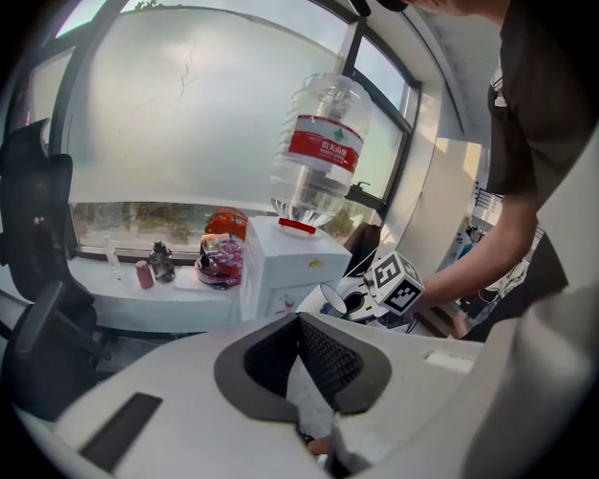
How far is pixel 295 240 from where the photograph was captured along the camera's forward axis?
16.31 inches

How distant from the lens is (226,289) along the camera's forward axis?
712mm

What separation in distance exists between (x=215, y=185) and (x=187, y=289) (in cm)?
59.3

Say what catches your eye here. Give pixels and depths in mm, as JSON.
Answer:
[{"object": "snack bag", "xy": [222, 256], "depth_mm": 654}]

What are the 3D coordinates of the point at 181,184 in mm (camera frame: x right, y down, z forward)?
(-661, -310, 642)

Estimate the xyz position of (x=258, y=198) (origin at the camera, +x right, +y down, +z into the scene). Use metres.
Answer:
(-0.259, -0.260, 0.871)

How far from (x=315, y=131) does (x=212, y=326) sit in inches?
41.10

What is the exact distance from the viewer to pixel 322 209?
0.392 meters

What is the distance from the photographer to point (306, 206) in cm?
37.6

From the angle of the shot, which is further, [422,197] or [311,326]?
[422,197]

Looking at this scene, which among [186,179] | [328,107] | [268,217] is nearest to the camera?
[328,107]

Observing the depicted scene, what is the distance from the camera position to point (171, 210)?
68.5 cm

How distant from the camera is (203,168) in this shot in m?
0.664

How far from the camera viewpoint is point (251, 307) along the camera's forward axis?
0.458m

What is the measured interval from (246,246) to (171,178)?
2.046 feet

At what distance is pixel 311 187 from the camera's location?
1.160ft

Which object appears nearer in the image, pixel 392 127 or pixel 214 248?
pixel 214 248

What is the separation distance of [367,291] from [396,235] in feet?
4.059
